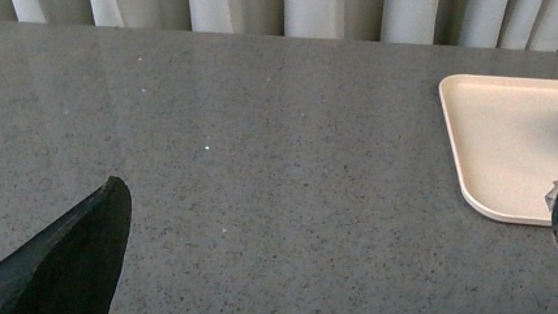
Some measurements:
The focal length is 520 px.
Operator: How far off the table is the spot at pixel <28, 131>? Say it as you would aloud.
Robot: Zero centimetres
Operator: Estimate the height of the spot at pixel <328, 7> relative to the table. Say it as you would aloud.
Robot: Five centimetres
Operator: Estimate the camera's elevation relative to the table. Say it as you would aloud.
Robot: Thirty centimetres
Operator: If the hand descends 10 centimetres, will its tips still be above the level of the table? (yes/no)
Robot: Yes
